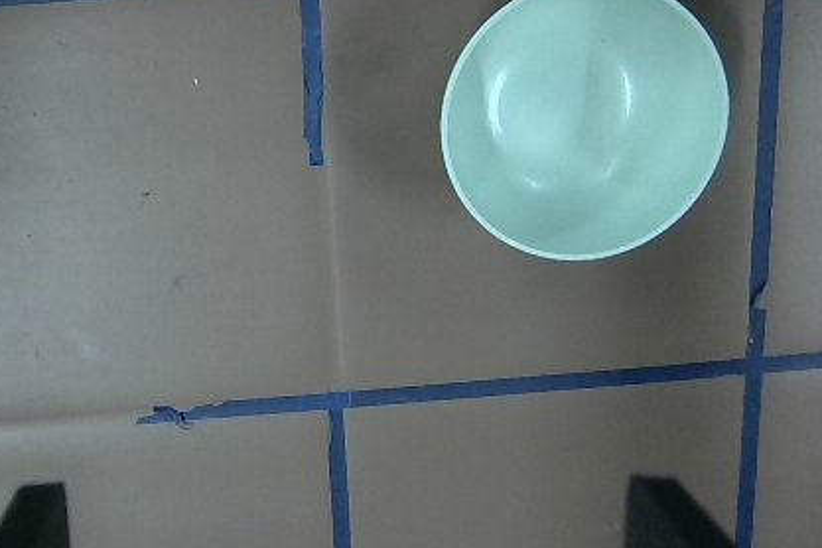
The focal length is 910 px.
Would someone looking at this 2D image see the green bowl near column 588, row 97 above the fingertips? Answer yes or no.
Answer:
Yes.
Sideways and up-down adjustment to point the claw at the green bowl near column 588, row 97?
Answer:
6 inches to the right and 3 inches up.
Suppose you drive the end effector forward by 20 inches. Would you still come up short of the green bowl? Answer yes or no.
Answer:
No.
